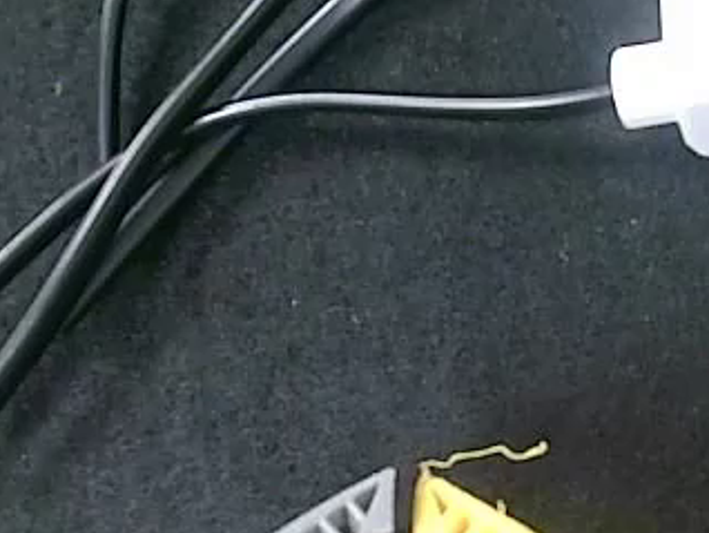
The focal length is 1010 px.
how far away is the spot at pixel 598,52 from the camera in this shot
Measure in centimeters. Approximately 15.1 cm.
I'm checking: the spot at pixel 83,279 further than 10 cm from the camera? Yes.
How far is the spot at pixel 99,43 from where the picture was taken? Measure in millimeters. Approximately 177 mm.
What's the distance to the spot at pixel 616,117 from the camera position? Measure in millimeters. Approximately 148 mm.
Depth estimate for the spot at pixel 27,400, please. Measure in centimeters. Approximately 16.7 cm.
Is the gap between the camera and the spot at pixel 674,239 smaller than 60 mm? No.
